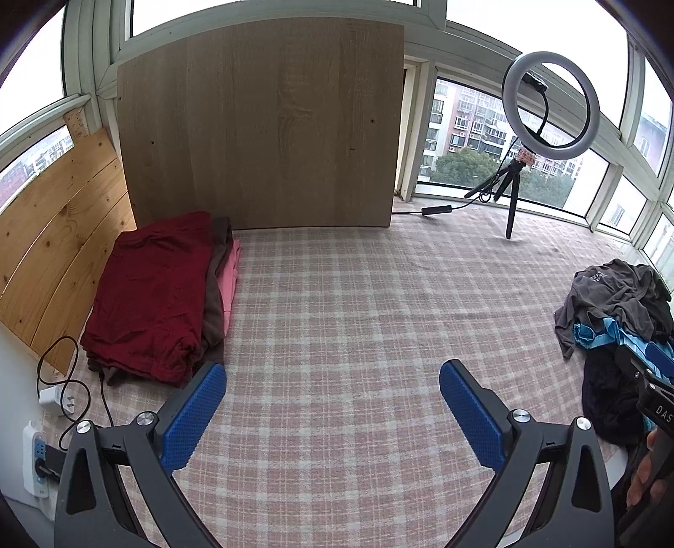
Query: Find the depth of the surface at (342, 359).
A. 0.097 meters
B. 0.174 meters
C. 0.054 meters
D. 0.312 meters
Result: D. 0.312 meters
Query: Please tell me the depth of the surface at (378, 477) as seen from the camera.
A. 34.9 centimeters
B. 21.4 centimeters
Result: B. 21.4 centimeters
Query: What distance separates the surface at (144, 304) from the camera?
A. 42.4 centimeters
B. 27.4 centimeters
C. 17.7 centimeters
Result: B. 27.4 centimeters
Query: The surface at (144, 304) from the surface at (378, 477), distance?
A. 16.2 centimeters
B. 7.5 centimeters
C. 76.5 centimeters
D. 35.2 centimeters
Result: D. 35.2 centimeters
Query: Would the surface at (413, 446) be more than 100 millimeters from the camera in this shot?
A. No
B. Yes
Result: B. Yes
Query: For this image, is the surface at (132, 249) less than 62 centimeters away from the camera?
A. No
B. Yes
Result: B. Yes
